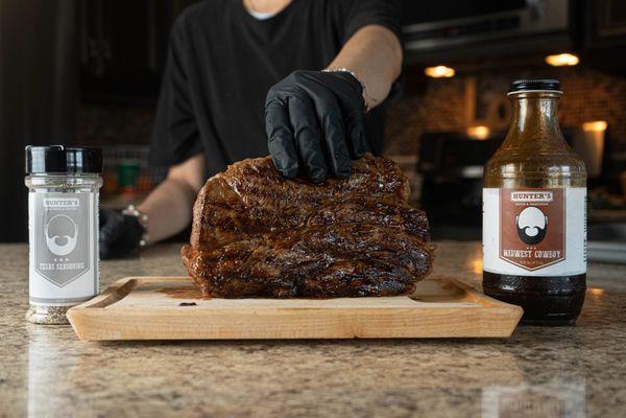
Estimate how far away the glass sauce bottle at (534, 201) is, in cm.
78.8
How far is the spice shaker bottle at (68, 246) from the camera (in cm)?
81.0
